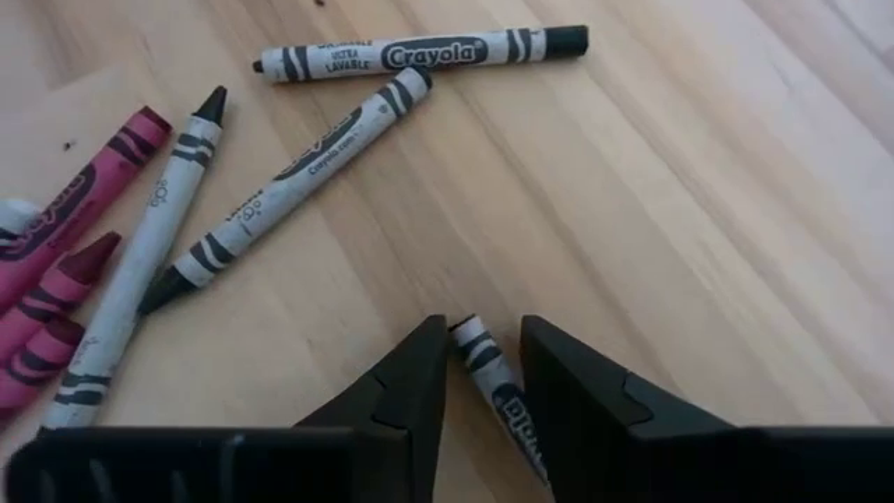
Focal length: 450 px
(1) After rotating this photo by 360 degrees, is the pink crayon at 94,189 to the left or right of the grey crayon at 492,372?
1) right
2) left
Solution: 2) left
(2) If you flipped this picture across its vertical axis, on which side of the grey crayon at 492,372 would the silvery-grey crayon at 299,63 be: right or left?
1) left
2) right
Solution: 2) right
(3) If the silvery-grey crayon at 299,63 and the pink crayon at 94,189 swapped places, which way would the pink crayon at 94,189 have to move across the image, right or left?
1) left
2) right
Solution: 2) right
